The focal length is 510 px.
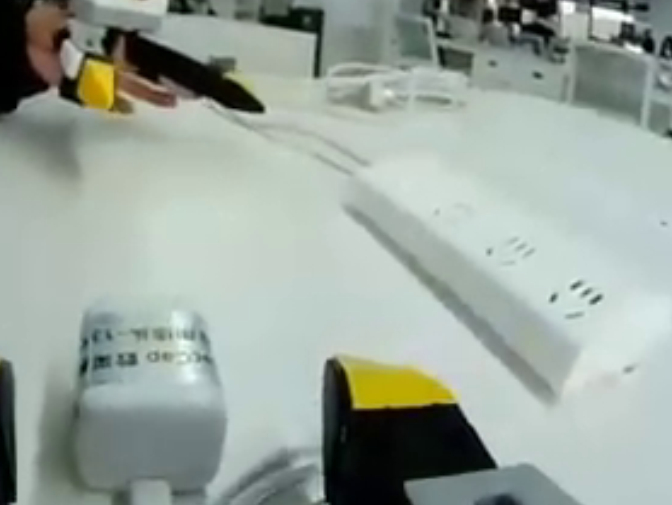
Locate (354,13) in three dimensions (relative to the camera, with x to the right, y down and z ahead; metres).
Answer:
(0.280, -2.307, 4.685)

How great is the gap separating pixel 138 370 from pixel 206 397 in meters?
0.017

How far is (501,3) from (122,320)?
606.4 centimetres

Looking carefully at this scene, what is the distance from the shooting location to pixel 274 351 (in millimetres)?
197

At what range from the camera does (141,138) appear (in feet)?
1.374

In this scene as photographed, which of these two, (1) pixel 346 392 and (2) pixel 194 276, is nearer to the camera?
(1) pixel 346 392

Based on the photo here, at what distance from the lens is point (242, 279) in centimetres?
24.2

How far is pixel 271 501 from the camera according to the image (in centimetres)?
13.0

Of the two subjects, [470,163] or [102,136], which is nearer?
[102,136]

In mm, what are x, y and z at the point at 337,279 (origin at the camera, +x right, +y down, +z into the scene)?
(1, 14, 263)

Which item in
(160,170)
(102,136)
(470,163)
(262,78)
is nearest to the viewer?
(160,170)

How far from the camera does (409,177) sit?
31.2cm

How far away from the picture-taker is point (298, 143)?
48.0 centimetres

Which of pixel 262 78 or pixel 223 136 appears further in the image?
pixel 262 78

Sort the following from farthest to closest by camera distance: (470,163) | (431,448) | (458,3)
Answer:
(458,3)
(470,163)
(431,448)

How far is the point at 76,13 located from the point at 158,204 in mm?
166

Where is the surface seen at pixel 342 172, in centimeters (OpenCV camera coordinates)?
(0.6, -6.6, 43.0)

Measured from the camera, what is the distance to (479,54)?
308.0 cm

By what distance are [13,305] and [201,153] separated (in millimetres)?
266

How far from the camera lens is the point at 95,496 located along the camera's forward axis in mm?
114

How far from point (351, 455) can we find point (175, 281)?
0.516ft

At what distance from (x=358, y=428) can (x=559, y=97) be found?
2.737 metres

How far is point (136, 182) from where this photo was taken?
322 millimetres
